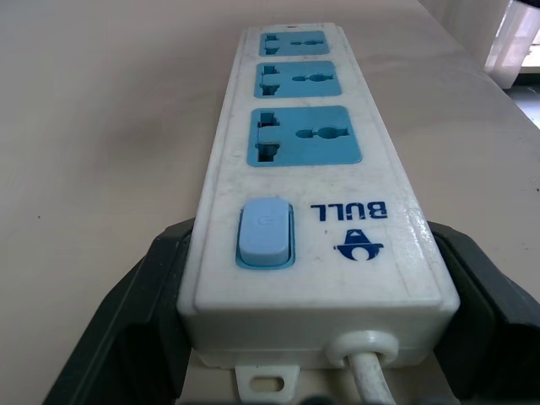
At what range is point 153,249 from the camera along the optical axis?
76 millimetres

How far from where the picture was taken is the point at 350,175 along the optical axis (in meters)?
0.087

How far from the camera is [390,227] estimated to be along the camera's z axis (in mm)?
75

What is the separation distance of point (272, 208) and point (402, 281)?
0.031m

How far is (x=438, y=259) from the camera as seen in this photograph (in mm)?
68

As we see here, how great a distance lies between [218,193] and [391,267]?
4.4 centimetres

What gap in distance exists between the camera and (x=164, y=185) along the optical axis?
0.428 feet

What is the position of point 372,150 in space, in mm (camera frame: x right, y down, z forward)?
(29, -15, 95)

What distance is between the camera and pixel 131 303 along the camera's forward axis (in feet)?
0.201

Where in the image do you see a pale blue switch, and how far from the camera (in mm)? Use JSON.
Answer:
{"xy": [265, 231], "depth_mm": 71}

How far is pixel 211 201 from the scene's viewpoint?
8.3cm

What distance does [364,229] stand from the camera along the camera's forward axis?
75mm

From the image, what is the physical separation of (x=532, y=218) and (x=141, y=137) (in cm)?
16.0

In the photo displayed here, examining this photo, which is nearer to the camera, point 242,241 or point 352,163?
point 242,241

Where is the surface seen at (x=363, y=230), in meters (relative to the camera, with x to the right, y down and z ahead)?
(0.021, 0.006, 0.074)

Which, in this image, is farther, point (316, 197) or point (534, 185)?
point (534, 185)

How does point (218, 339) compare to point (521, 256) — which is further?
point (521, 256)
